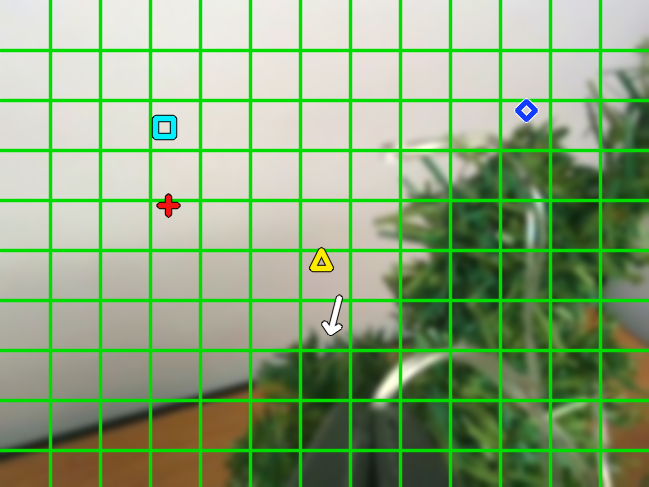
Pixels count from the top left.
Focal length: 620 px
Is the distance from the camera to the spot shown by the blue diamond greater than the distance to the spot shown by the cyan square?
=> yes
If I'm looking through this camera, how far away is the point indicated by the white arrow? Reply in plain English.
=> Depth: 74.2 cm.
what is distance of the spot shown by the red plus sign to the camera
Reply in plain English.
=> Estimated at 55.4 cm.
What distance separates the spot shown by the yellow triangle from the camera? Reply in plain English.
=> Estimated at 67.3 cm.
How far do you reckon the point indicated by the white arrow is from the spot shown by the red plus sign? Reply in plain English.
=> It comes to 27.4 cm.
